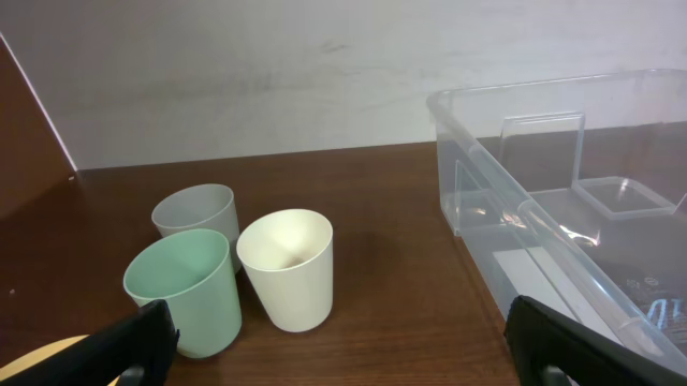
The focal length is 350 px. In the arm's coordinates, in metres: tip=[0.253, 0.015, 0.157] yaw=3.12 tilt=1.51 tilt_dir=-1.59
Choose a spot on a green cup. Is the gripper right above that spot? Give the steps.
Green cup: pixel (179, 272)
Going straight down, the gripper lands: below the image
Offset right in the image ~ -0.155 m
Offset up in the image ~ 0.162 m
Image right, in the arm's axes = (cos(yaw), sin(yaw)) = (cos(3.12), sin(3.12)) = (-1.000, 0.022)
Image up, in the arm's axes = (-sin(yaw), cos(yaw)) = (-0.022, -1.000)
Move = offset right * image right + offset up * image up = -0.155 * (-1.000, 0.022) + 0.162 * (-0.022, -1.000) = (0.151, -0.165) m
Goal = tip + move = (0.253, 0.015) + (0.151, -0.165) = (0.404, -0.150) m
Distance to move = sqrt(0.151**2 + (-0.165)**2) = 0.224 m
Lined up (within 0.02 m)? 0.224 >= 0.02, so no
